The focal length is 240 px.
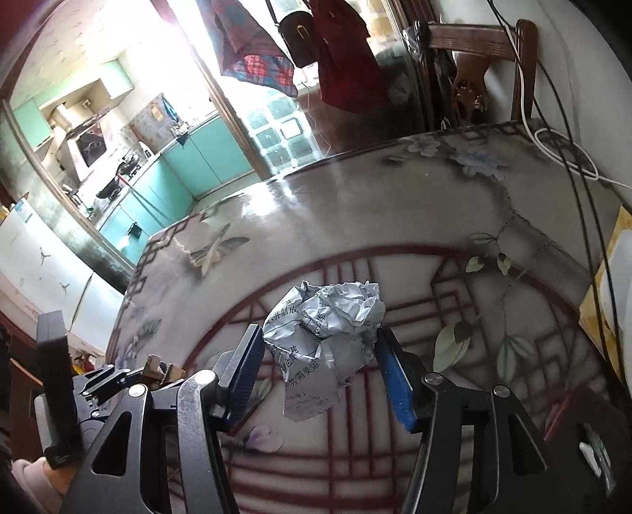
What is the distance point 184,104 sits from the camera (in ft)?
6.619

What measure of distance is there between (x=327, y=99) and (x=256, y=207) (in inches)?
19.59

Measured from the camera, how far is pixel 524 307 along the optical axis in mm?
133

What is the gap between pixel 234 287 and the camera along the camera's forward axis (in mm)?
263

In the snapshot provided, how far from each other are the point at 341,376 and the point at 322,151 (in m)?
0.903

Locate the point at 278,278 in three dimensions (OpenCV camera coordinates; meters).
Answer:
(-0.038, 0.012, 0.245)

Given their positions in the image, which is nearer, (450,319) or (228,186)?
(450,319)

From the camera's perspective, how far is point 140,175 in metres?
1.709

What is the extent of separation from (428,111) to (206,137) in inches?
83.22

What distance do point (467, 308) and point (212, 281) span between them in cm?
27.6

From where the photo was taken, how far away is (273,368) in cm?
18.7

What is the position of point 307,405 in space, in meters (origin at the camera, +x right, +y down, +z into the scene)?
(-0.005, 0.070, 0.109)

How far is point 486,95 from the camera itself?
347 millimetres

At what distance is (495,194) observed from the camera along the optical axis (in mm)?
202

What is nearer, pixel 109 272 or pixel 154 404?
pixel 154 404

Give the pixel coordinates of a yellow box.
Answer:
(604, 301)

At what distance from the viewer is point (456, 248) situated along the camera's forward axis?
18.8cm

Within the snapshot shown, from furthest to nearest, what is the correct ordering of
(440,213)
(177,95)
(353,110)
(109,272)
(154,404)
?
(177,95), (109,272), (353,110), (440,213), (154,404)

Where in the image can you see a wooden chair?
(474,63)
